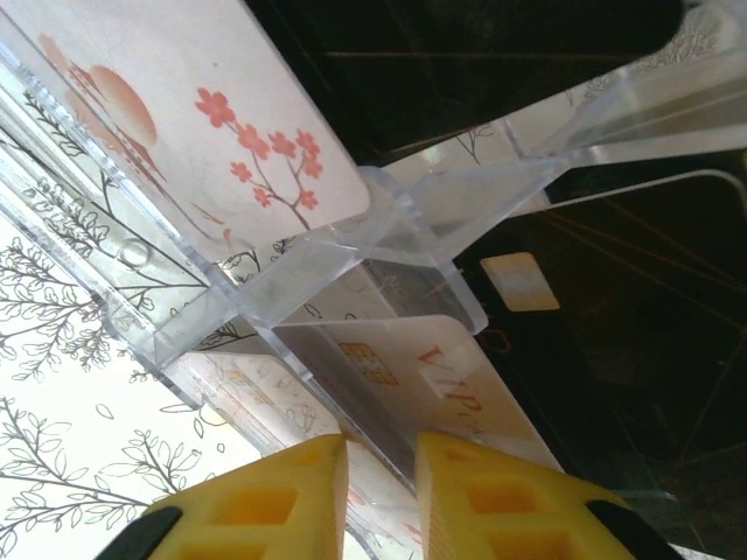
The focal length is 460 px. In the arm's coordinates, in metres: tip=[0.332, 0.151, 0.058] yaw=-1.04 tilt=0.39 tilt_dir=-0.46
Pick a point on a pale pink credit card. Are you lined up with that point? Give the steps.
Pale pink credit card: at (449, 379)
Spot straight below the gripper: (382, 452)
Error right in the picture ~ 0.005 m
Error up in the picture ~ 0.024 m
Picture right, in the arm's axes = (cos(yaw), sin(yaw)) = (cos(-1.04), sin(-1.04)) = (0.506, -0.862)
Picture up, in the arm's axes = (-sin(yaw), cos(yaw)) = (0.862, 0.506)
Move = error right * picture right + error up * picture up = 0.005 * (0.506, -0.862) + 0.024 * (0.862, 0.506) = (0.023, 0.008) m
New position = tip + move = (0.332, 0.151) + (0.023, 0.008) = (0.355, 0.159) m
Length of the move = sqrt(0.023**2 + 0.008**2) = 0.024 m
Lined up (within 0.02 m)? 0.024 >= 0.02, so no
